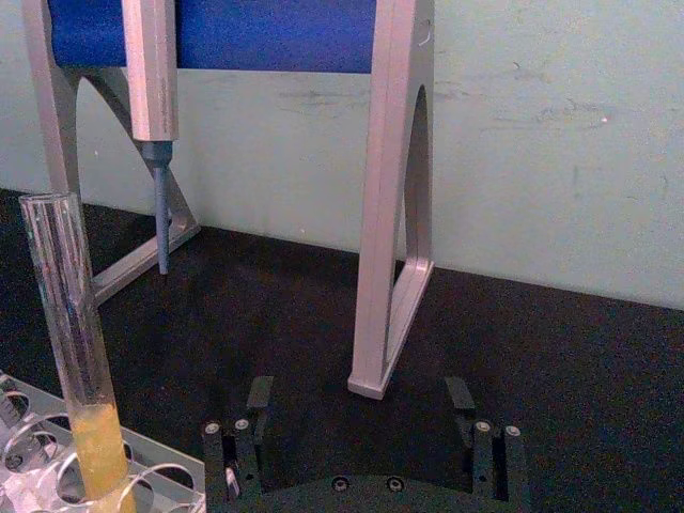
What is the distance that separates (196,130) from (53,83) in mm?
149

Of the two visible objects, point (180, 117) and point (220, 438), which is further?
point (180, 117)

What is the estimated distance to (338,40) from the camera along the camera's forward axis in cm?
23.1

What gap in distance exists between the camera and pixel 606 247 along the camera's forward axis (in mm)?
356

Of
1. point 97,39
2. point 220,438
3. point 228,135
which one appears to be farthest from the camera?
point 228,135

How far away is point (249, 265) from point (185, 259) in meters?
0.075

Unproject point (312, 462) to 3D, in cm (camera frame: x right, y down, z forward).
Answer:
(-1.7, 12.7, 25.8)

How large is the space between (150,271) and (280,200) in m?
0.154

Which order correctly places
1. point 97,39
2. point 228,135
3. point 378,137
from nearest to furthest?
point 378,137 < point 97,39 < point 228,135

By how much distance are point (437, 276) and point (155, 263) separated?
290 mm

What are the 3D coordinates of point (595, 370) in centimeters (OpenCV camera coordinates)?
(18.6, 8.3, 30.3)

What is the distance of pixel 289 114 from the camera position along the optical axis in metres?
0.402

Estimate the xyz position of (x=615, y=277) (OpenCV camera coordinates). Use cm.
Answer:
(24.1, 1.8, 36.5)

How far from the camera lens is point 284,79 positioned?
0.386 m

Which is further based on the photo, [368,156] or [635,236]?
[635,236]

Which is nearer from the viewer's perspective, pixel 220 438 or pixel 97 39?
pixel 220 438

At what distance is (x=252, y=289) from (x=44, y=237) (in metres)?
0.255

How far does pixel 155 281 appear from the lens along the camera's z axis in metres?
0.416

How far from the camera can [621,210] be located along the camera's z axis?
0.337 metres

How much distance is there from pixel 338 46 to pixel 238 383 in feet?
0.771

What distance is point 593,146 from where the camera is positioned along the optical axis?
322 millimetres

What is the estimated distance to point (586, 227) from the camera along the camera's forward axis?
353 mm

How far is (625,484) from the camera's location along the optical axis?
23.5 cm
